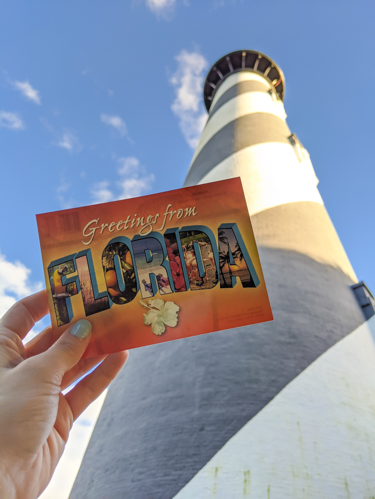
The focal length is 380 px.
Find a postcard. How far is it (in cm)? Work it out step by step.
Pixel: (154, 266)
Edge pixels: (44, 276), (258, 258)
Apparent size = √((258 - 44)² + (276 - 258)²) = 215 px
Physical size ≈ 15.0 cm
Depth = focal length × physical size / apparent size = 380 × 15.0 / 215 = 26.5 cm
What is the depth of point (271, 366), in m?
0.366
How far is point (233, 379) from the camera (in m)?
0.362
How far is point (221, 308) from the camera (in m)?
0.259
